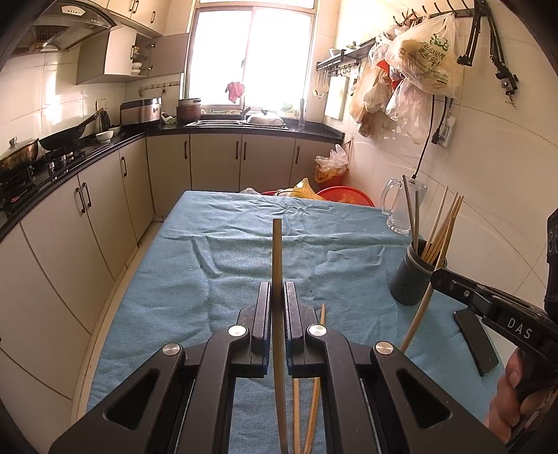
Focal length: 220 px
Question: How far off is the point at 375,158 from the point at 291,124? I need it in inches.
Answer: 37.3

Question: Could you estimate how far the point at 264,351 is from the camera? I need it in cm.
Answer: 7.2

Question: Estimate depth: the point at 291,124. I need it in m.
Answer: 1.678

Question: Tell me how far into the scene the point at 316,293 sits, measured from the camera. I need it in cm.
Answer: 34.0

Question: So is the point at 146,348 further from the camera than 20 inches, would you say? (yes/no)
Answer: No.

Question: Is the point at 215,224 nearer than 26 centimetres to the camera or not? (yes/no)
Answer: No.

